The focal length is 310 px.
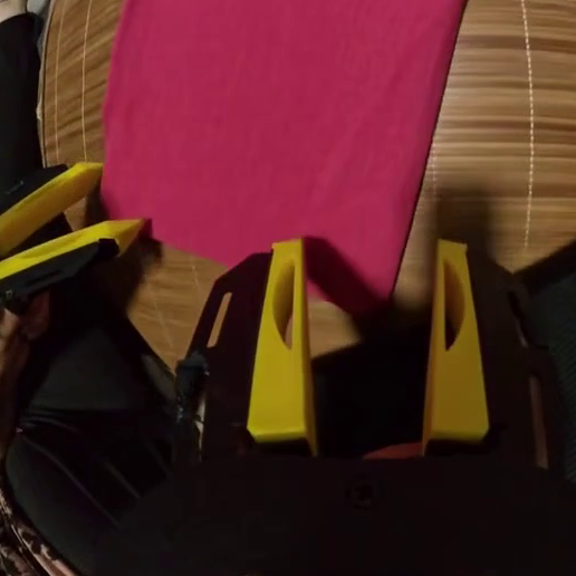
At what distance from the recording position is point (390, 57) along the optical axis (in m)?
0.165

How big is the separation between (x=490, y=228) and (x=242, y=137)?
20.2cm

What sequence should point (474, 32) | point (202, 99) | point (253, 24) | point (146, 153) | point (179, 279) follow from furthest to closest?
1. point (179, 279)
2. point (146, 153)
3. point (202, 99)
4. point (253, 24)
5. point (474, 32)

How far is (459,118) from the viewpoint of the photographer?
0.163 metres

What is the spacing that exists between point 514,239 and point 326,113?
0.164 m

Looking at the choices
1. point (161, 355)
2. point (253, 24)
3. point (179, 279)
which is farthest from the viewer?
point (161, 355)

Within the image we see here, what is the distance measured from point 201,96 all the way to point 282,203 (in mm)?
119

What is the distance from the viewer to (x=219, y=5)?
7.69 inches

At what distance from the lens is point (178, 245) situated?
303mm

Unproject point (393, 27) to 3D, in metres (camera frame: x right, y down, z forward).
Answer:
(0.061, -0.176, 0.155)

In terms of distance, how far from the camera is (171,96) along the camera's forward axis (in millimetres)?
245

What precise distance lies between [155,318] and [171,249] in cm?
11.1

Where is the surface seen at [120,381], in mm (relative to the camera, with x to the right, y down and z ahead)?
(-228, 124, 386)

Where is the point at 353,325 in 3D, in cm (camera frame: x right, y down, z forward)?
(5.6, 3.3, 26.5)

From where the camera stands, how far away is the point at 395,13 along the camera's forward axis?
0.150m

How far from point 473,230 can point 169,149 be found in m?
0.270

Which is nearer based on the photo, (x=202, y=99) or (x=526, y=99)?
(x=526, y=99)

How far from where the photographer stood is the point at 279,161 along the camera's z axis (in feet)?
0.748

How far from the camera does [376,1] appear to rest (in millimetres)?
151

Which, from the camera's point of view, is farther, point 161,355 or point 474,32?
point 161,355

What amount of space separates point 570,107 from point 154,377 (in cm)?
53.6

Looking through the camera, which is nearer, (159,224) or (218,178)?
(218,178)

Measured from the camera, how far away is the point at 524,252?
0.177 metres
